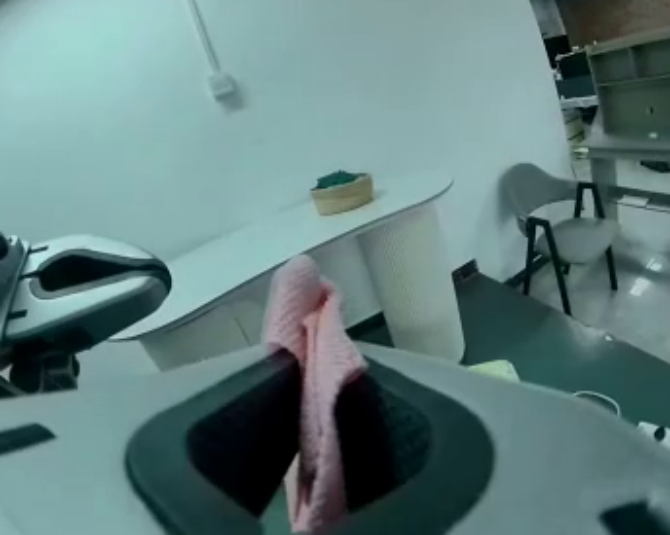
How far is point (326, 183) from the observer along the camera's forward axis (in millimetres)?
944

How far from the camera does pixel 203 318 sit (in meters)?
0.74

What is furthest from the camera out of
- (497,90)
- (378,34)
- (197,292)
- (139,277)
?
(497,90)

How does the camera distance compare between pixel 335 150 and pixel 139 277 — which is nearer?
pixel 139 277

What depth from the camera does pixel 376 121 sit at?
119.0cm

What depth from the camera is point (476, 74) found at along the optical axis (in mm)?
1247

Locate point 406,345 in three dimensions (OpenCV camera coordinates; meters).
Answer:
(0.272, 0.304, 1.145)

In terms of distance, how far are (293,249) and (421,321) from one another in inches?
22.04

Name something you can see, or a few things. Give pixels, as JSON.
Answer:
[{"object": "cloth", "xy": [312, 390]}]

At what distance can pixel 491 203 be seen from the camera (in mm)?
1537

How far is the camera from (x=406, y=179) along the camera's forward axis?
101.6 cm

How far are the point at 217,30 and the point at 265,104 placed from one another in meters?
0.38

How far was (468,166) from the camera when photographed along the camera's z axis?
55.52 inches

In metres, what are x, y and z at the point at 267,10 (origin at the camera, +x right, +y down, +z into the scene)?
(-0.270, -1.042, 0.887)

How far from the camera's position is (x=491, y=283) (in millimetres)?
1533

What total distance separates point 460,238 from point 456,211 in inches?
6.25

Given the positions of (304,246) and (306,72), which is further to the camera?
(306,72)

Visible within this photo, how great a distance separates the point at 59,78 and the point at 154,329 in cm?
114.0
